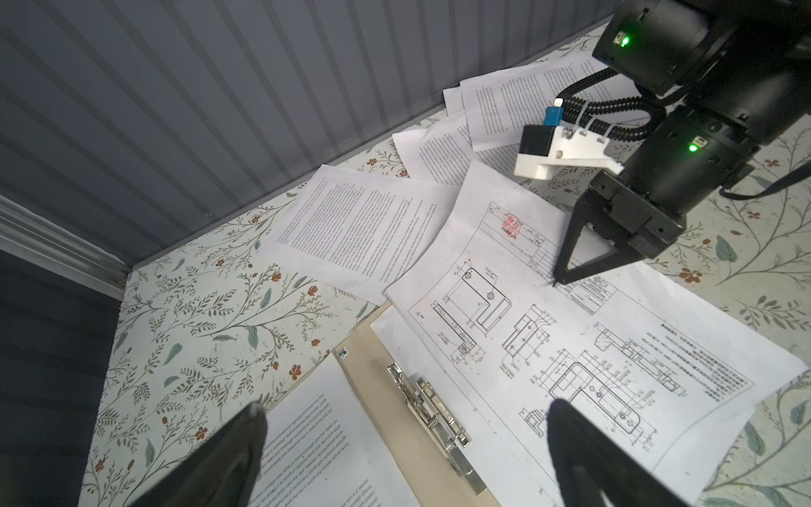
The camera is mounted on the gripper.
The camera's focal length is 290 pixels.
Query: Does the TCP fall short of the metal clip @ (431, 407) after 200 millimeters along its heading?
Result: No.
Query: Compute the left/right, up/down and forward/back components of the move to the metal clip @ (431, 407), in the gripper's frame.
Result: Right by 29 millimeters, then down by 177 millimeters, then forward by 135 millimeters.
